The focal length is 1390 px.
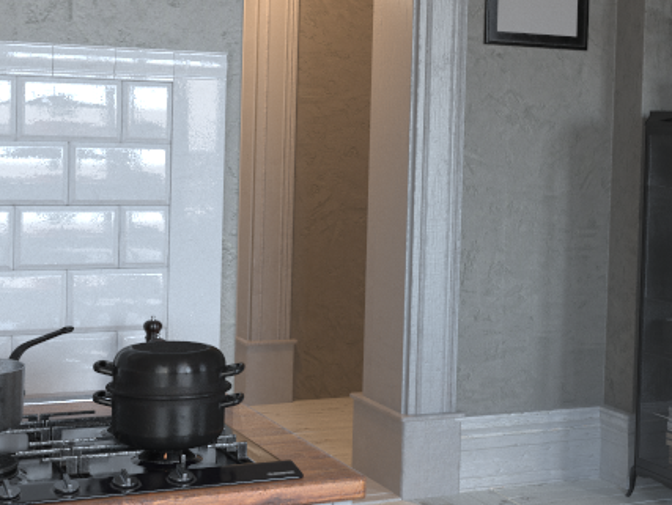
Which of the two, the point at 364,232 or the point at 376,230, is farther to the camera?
the point at 364,232

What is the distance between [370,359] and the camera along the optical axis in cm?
549

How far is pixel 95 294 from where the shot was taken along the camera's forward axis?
2702 millimetres

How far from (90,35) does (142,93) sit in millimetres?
146

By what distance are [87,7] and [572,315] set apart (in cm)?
319

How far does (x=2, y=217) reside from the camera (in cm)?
263

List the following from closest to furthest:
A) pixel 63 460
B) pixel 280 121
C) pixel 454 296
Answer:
pixel 63 460 → pixel 454 296 → pixel 280 121

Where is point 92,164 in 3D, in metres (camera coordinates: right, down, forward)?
(-0.45, -0.17, 2.67)

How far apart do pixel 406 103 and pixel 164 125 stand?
99.3 inches

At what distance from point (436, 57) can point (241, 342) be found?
2268 mm

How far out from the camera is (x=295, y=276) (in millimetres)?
6945

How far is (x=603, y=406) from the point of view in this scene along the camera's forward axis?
5.49m

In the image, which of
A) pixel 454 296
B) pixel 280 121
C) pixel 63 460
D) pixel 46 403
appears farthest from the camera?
pixel 280 121

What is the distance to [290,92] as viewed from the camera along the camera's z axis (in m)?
6.83

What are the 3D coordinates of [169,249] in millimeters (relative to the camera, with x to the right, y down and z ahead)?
(-319, -8, 2753)

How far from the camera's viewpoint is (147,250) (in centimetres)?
273

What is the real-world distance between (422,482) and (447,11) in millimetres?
1749

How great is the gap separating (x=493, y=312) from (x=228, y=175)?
266 centimetres

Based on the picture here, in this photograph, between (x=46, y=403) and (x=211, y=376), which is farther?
(x=46, y=403)

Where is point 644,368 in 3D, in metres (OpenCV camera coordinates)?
(1.15, 0.44, 5.17)

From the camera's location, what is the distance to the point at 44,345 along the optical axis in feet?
8.79

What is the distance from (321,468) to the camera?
2.19 m
